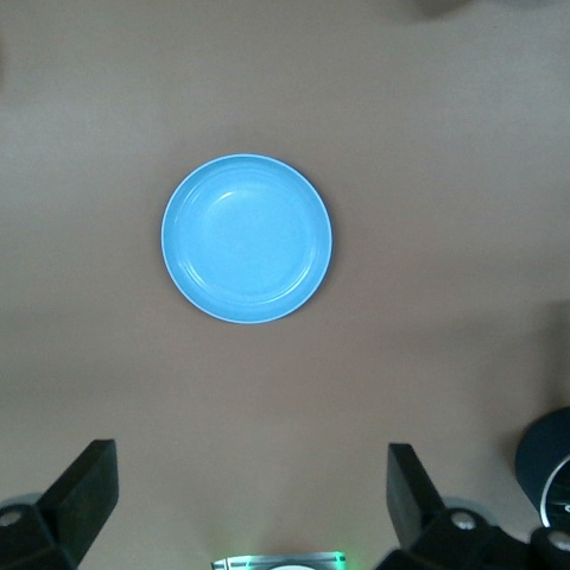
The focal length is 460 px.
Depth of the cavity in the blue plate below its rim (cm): 1.2 centimeters
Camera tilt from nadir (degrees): 14 degrees
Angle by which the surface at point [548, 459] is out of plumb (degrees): 5 degrees
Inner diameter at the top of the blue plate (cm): 18.9 centimeters
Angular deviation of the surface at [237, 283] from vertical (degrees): 89 degrees
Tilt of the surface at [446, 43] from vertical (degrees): 90 degrees
